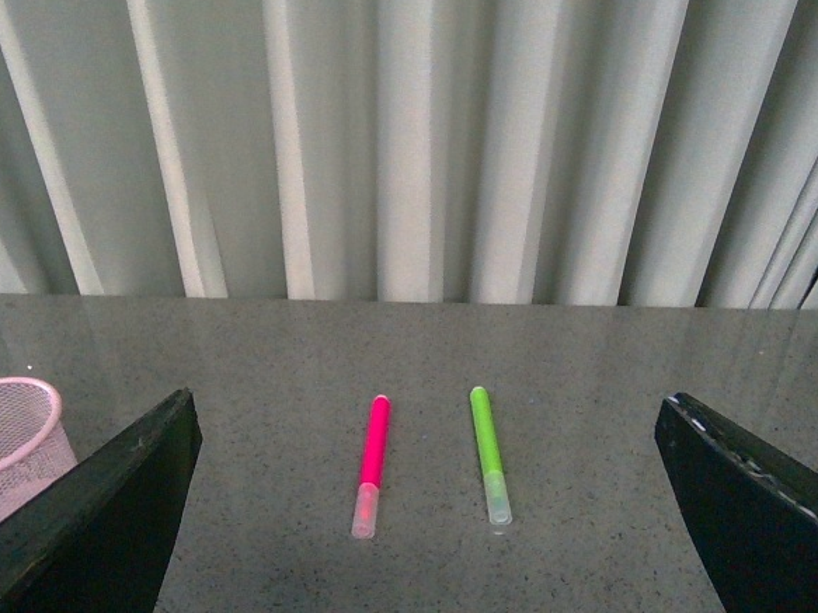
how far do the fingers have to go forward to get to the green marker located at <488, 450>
around 23.2 cm
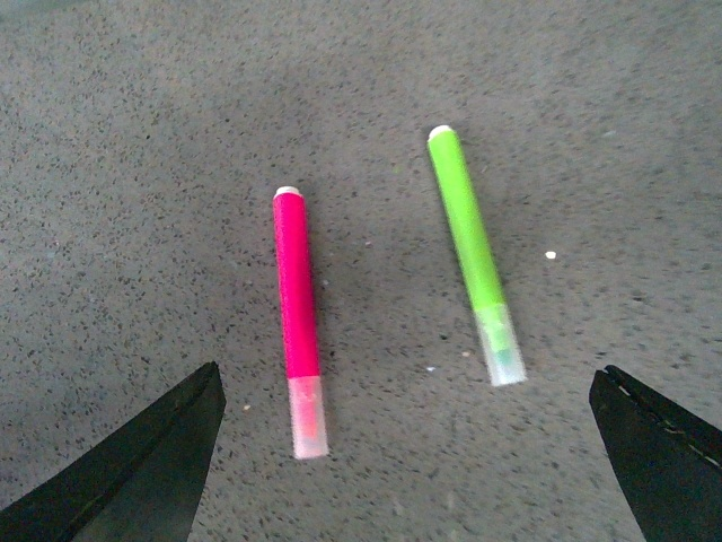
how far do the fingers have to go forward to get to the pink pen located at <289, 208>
around 13.4 cm
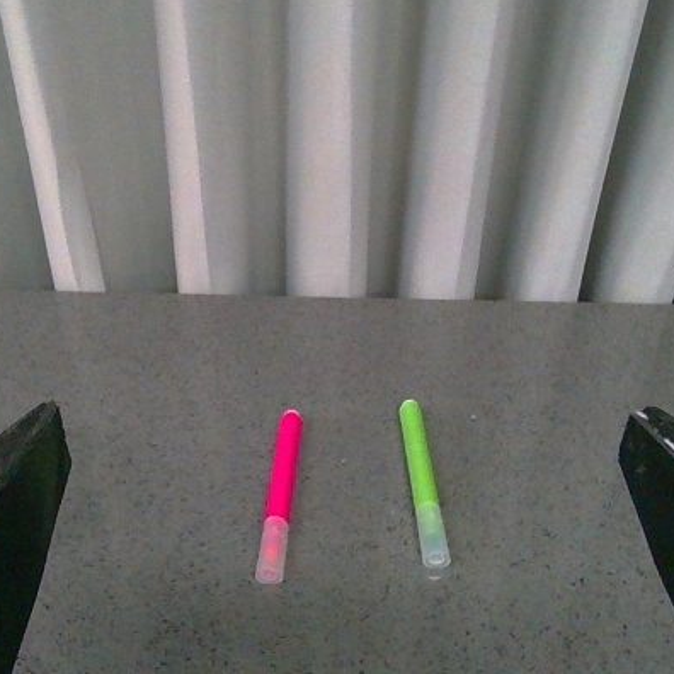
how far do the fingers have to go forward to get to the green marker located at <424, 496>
around 21.6 cm
